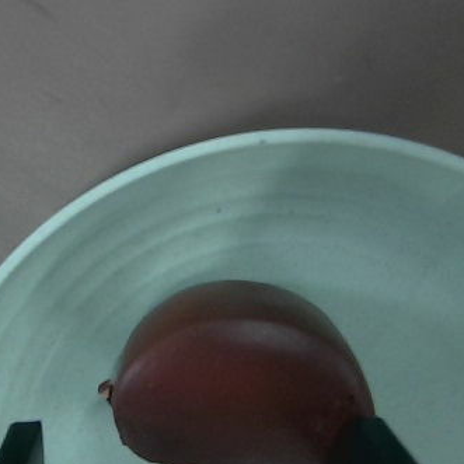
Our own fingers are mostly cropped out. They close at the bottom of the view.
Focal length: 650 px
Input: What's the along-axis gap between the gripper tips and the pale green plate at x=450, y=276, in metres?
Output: 0.02 metres
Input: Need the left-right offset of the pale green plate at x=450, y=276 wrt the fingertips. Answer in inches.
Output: Right 3 inches
